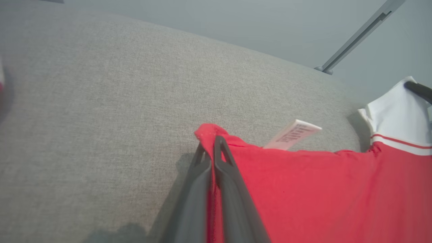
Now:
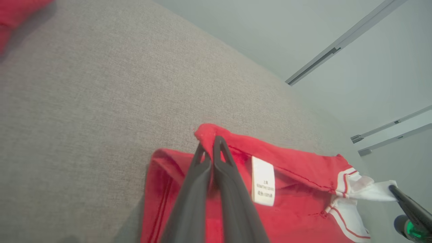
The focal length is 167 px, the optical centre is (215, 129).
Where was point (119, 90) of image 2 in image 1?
[121, 217]
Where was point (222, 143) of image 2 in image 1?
on the gripper
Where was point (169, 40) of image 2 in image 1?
[180, 84]
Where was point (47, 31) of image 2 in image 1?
out of view
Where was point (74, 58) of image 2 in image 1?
[42, 183]
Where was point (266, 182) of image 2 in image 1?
out of view
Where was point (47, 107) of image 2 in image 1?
out of view
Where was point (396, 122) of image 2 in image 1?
out of view
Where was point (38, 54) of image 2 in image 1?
out of view
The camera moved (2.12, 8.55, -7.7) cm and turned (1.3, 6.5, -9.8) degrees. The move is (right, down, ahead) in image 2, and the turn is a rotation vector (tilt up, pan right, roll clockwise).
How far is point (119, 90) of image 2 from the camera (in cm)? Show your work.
In image 1: (121, 217)
Lens distortion: small
Corrected for the turn = (121, 217) rotated by (-1.3, -6.5, 9.8) degrees = (77, 209)
Disparity in y = 209 − 90 = 119 px
Pixels from centre = 209 − 129 = 80 px
Depth = (focal length × move down − pixels from centre × move ahead) ÷ disparity = (167 × 8.55 − 80 × (-7.7)) ÷ 119 = (1427.85 − (-616)) ÷ 119 = 2043.85 ÷ 119 = 17.2 cm
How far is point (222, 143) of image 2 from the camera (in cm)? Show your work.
In image 1: it moves with the camera, so can't triangulate
Estimated depth ≈ 9.7 cm
